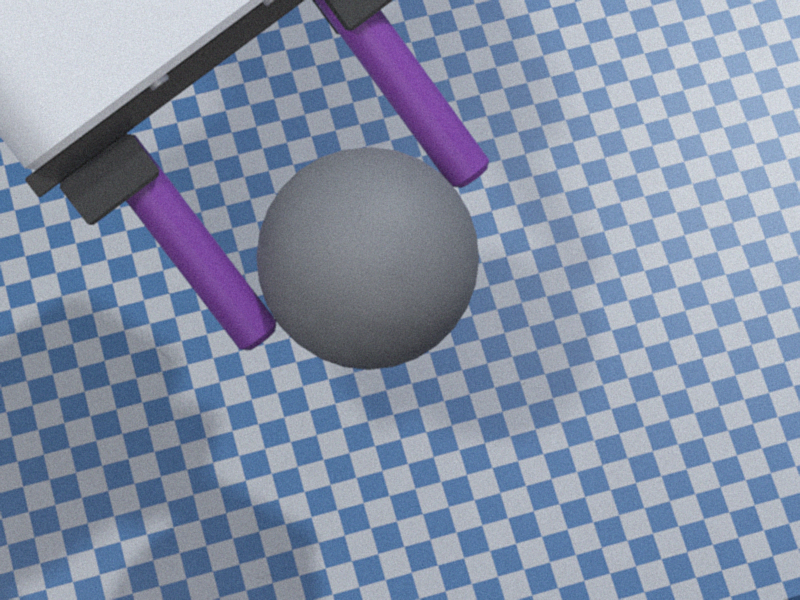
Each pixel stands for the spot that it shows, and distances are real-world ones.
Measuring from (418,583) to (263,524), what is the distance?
0.050m

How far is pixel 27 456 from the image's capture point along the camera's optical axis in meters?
0.593

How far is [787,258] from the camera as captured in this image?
62.1 cm

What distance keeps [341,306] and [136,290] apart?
0.529 feet

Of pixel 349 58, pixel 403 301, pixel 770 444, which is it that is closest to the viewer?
pixel 403 301

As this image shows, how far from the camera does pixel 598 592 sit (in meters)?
0.582

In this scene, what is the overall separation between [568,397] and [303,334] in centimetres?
14.7

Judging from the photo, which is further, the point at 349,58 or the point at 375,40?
the point at 349,58

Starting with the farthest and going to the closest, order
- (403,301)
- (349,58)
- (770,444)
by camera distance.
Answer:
(349,58) > (770,444) > (403,301)

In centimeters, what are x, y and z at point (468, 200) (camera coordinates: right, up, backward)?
(2.2, 3.2, -62.6)

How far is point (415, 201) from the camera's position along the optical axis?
1.543ft

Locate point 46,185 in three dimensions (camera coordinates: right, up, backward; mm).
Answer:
(-86, 28, -471)

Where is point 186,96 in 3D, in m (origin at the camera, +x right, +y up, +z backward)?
(-0.071, 0.067, -0.637)

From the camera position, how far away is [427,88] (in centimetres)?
48.6

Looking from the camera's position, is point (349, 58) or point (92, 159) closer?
point (92, 159)

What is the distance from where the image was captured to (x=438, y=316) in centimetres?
47.6

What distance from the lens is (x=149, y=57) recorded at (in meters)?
0.452

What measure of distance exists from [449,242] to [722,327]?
0.168 m

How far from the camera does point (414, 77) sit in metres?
0.484

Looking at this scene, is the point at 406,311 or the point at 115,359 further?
the point at 115,359

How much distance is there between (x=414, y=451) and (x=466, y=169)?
0.442 feet

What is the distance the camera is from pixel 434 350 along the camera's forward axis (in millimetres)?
608
